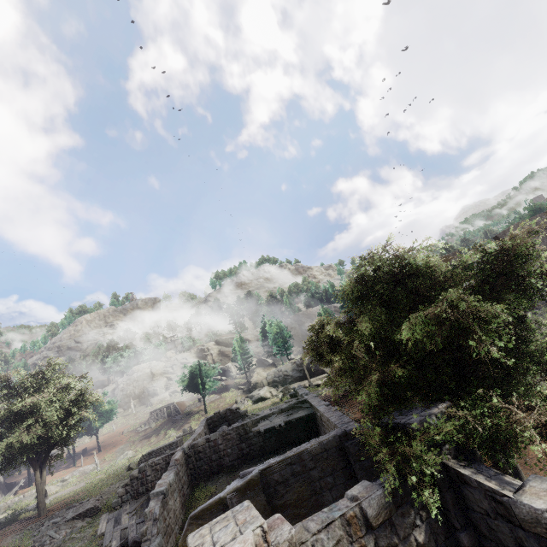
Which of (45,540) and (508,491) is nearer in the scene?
(508,491)

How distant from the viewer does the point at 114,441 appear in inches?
1978

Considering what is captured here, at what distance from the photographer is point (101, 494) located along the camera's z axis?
20.3 metres

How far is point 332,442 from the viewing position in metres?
11.2

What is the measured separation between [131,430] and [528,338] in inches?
2517

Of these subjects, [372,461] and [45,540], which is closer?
[372,461]

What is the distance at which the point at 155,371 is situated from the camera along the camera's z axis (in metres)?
79.4

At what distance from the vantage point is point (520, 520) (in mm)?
4645

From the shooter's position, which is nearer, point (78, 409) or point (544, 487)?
point (544, 487)

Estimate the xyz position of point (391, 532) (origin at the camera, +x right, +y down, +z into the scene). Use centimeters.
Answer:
(232, 513, 541)

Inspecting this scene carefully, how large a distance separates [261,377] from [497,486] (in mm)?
50843

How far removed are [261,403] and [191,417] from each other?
13.4 metres

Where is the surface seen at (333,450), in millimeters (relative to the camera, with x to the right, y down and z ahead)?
(2444, 7194, 11094)

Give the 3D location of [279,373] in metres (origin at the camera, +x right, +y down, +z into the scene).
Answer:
(1.15, 17.99, 49.00)

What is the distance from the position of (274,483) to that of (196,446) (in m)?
10.8

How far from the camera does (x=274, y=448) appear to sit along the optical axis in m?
19.4

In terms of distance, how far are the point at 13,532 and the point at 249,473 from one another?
69.3ft

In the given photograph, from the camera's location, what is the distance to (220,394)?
2194 inches

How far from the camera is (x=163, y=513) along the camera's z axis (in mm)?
13047

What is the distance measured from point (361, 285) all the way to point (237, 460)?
54.0 feet

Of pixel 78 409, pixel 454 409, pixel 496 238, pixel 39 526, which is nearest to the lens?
pixel 454 409

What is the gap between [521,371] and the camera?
22.8 feet

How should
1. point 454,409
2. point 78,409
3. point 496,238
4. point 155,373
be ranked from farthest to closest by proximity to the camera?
point 155,373 → point 496,238 → point 78,409 → point 454,409
